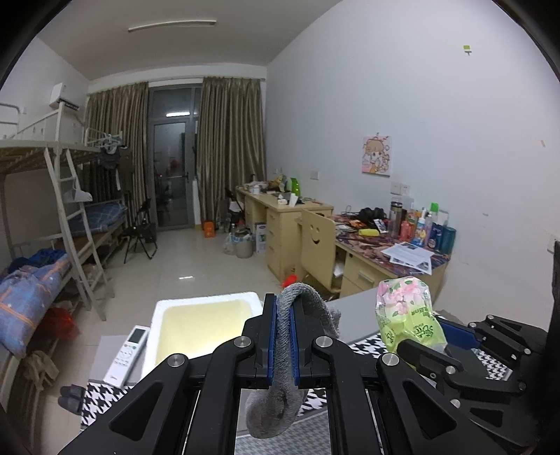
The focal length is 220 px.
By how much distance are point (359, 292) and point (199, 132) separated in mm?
3427

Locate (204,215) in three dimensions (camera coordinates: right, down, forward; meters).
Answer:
(-1.325, -0.487, 3.521)

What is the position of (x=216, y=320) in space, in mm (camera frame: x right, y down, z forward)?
(-111, 131, 339)

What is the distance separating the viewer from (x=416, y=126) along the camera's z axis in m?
1.039

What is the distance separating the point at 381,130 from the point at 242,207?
2.283 m

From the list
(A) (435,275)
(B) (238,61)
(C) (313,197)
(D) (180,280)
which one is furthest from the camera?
(B) (238,61)

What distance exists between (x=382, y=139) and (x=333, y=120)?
687 millimetres

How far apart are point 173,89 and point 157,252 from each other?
9.299 feet

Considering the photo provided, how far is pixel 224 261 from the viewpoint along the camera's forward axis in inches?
98.29

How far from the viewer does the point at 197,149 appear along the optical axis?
10.407 ft

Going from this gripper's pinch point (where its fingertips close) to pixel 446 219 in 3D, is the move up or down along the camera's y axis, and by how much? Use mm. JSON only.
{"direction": "up", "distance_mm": 175}

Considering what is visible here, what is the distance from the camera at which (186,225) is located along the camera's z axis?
366.2 cm

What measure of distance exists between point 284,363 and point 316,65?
2736 mm

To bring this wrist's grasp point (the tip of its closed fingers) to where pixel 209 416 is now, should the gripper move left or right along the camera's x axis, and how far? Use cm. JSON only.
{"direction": "left", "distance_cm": 1.9}

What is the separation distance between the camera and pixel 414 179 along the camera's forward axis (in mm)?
1161

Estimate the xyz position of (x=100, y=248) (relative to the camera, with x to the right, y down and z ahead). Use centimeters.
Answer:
(-247.2, 6.1, 217.3)

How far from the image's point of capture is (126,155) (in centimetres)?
248.3

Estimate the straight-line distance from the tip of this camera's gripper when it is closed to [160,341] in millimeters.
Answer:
218

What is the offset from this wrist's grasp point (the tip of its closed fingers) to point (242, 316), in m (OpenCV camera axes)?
(-0.068, 0.089, 0.219)

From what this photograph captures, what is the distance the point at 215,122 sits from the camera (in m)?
3.109

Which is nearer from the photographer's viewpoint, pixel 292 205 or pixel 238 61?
pixel 292 205

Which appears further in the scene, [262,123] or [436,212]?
[262,123]

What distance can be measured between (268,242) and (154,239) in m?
1.871

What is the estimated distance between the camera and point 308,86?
207.0cm

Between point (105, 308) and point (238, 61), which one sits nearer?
point (105, 308)

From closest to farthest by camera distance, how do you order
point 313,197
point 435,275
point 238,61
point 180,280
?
point 435,275 < point 180,280 < point 313,197 < point 238,61

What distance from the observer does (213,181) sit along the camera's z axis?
11.194 ft
